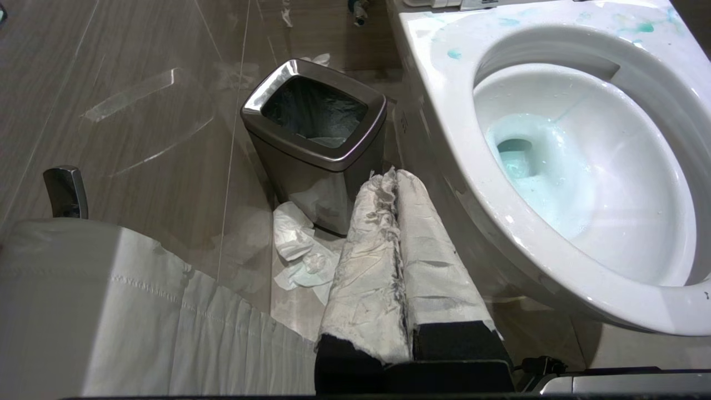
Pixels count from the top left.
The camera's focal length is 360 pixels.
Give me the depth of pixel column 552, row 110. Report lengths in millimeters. From the lens, pixel column 552, row 110 is about 600 mm away.
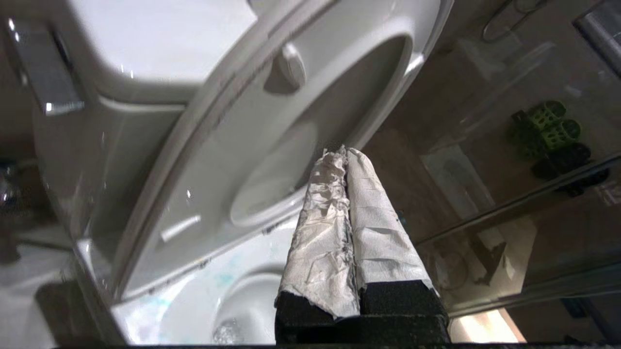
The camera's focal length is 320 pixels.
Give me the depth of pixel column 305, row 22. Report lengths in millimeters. From the lens, pixel column 305, row 22 is about 218 mm away.
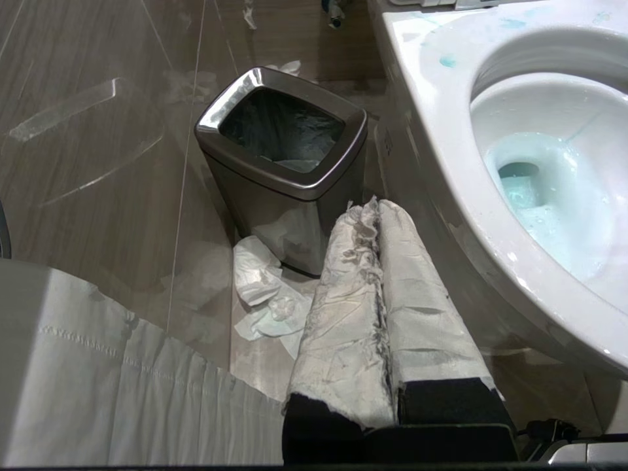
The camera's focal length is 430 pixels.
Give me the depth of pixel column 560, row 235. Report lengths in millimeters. From the lens, pixel column 560, row 235 is about 563 mm away.
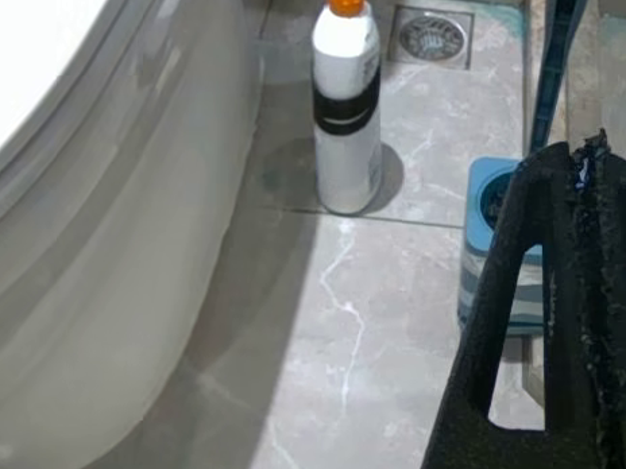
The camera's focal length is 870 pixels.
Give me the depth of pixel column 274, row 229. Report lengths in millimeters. From the lens, pixel column 274, row 229 is about 912 mm away.
